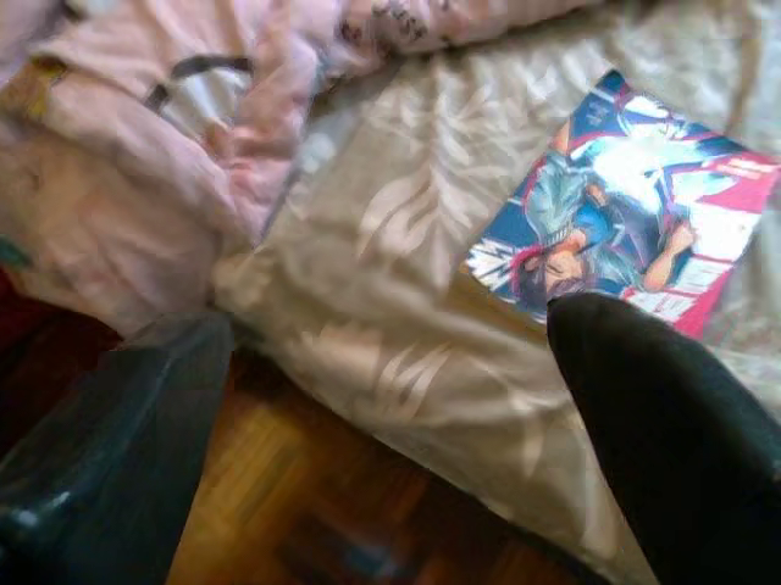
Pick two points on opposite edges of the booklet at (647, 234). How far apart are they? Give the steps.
Real span: about 13.2 cm
Edge pixels: (532, 171), (727, 279)
Span in pixels = sqrt((727 - 532)^2 + (279 - 171)^2) = 223 px
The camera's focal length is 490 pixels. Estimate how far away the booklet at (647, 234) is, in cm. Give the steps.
Distance from the camera = focal length * real span / span in pixels = 490 * 13.2 / 223 = 29.0 cm
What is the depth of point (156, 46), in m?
0.29
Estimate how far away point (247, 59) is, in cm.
30.6
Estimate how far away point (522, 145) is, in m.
0.32
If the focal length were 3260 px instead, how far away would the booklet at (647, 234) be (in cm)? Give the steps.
Distance from the camera = focal length * real span / span in pixels = 3260 * 13.2 / 223 = 193.0 cm
